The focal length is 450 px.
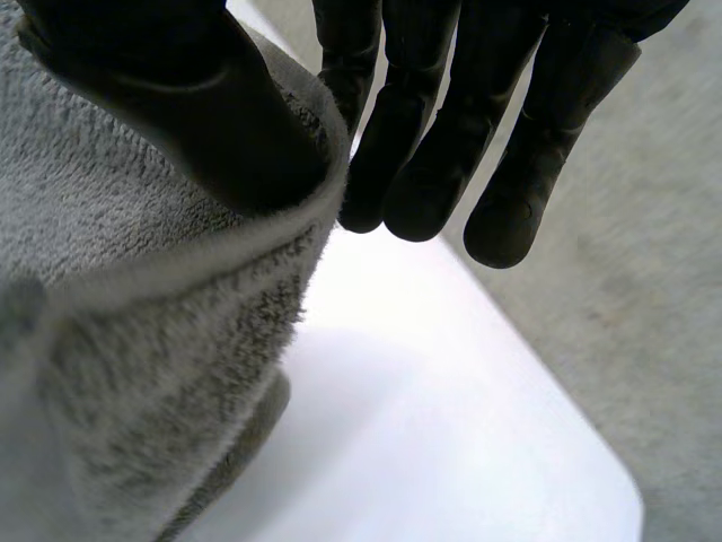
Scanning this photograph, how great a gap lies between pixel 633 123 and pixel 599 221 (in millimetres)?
127

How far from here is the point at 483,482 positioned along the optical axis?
1.457ft

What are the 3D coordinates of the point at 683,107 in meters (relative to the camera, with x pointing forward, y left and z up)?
(0.513, -0.380, 0.186)

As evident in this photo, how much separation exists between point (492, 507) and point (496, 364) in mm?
203

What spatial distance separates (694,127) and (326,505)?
566 millimetres

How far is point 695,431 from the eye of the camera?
0.575 meters

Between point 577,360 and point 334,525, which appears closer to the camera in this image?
point 334,525

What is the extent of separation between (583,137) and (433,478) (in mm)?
463

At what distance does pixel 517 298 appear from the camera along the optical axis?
26.74 inches

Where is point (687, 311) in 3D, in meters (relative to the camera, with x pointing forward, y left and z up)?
(0.552, -0.415, -0.055)

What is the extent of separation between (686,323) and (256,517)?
556mm

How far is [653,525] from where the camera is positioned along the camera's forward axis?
0.628m

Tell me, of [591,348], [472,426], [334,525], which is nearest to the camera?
[334,525]

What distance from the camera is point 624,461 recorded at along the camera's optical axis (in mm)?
634

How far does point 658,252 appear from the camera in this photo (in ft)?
1.828

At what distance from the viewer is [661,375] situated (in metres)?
0.585

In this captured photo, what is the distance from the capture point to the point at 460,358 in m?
0.550

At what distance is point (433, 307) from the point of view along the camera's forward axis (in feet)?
1.923

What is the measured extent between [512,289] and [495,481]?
1.009ft

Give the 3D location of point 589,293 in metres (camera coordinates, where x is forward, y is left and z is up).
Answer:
(0.616, -0.324, -0.036)

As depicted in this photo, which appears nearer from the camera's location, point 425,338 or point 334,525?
point 334,525

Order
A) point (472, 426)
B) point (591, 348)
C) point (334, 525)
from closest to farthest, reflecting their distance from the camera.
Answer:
point (334, 525) < point (472, 426) < point (591, 348)
